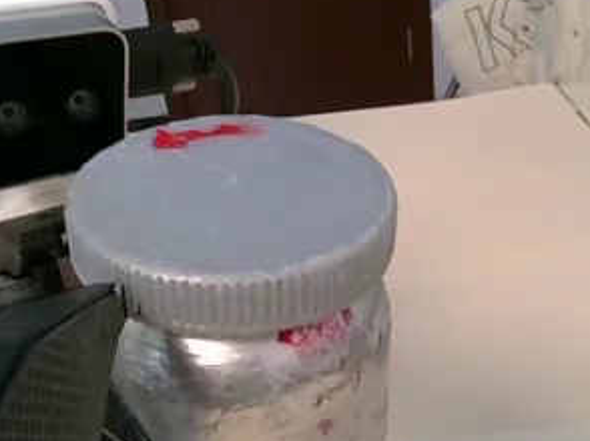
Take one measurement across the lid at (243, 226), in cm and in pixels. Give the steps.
Actual span ≈ 4.8 cm
Endpoints: (69, 226), (394, 226)
Span in pixels = 394 - 69 = 325 px
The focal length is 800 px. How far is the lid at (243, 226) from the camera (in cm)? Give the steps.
Depth = focal length · actual span / span in pixels = 800 · 4.8 / 325 = 11.8 cm
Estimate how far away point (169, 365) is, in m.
0.11
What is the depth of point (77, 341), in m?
0.08
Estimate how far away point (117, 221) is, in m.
0.12
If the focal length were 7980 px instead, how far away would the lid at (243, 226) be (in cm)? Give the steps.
Depth = focal length · actual span / span in pixels = 7980 · 4.8 / 325 = 117.9 cm
